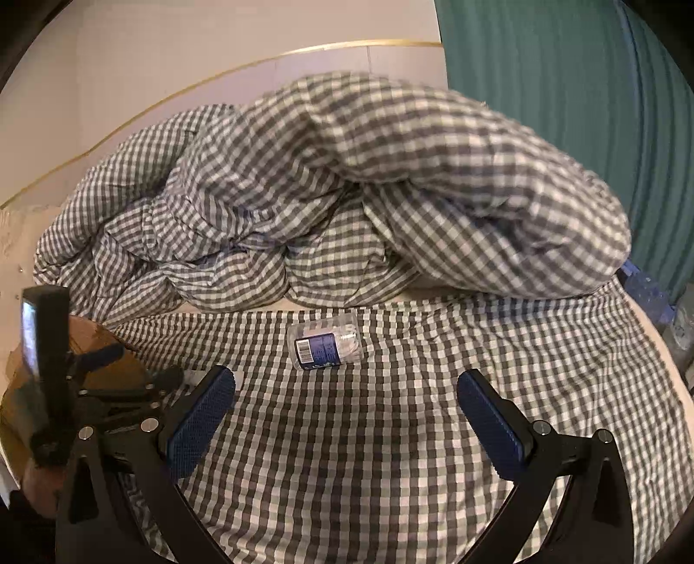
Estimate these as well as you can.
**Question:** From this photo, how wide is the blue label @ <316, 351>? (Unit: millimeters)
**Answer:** Around 48 mm, I'd say.

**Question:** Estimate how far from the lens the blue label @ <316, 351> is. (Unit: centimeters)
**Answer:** 31.2 cm, roughly.

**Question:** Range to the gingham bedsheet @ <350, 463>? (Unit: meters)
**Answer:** Around 0.237 m.

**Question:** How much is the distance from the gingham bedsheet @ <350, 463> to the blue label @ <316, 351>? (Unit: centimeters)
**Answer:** Roughly 13.6 cm in a straight line.

